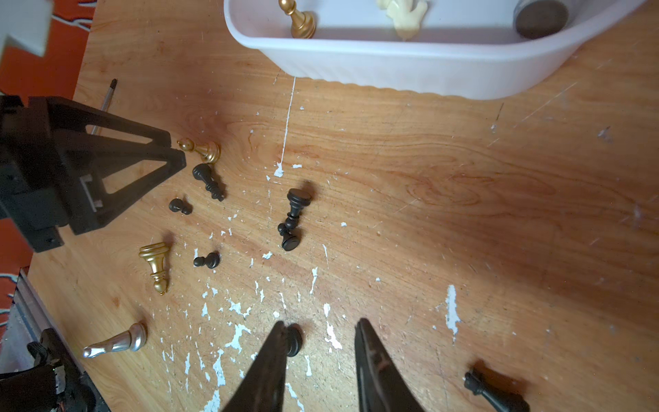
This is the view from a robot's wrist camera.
how much further forward from fingertips to the small black pawn located at (295, 339)
I need it in cm. Return JSON. -> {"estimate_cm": 6.1}
In the end effector's frame, what is the left/right and up/down move toward the small gold pawn located at (301, 21), in cm? Return JSON. Positive means right and down. -> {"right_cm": -2.1, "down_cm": -13.0}
Is the fingertip distance to the cream knight shorter than 12 centimeters? Return JSON. -> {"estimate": false}
Before grasping the small black pawn located at (295, 339), what lateral and vertical alignment move is needed, in cm? Return JSON. Use signs: + is right and down. -> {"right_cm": -2.3, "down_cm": 9.4}
